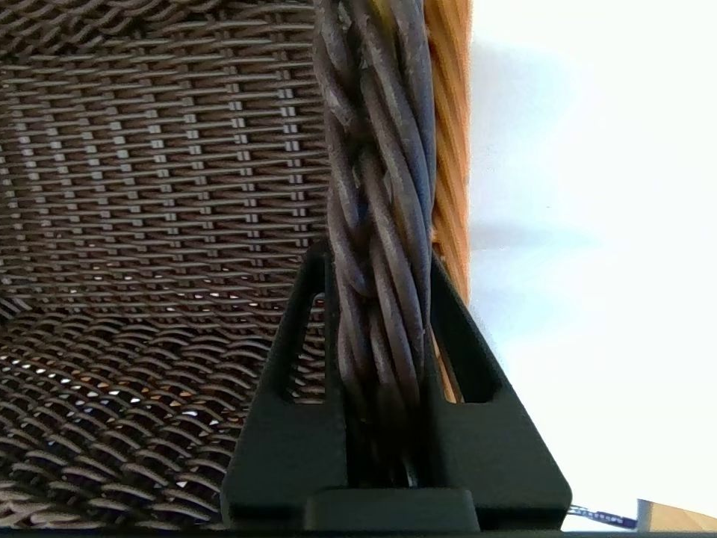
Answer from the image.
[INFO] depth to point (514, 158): 29 cm
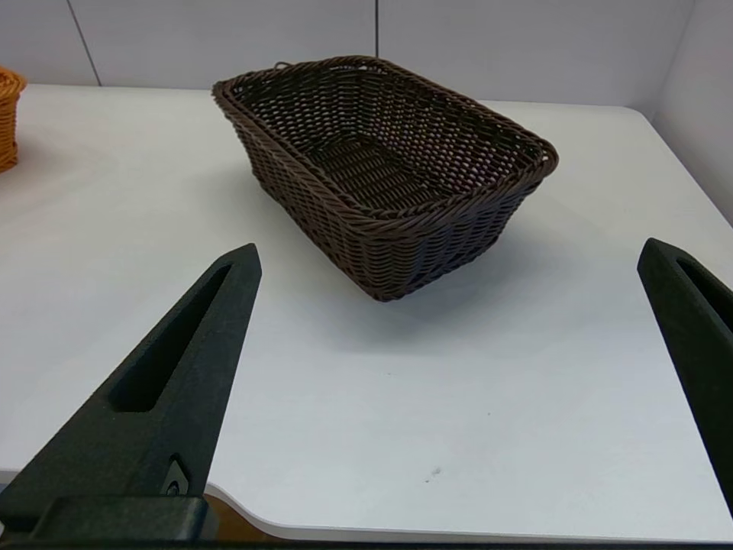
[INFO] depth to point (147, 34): 69 cm
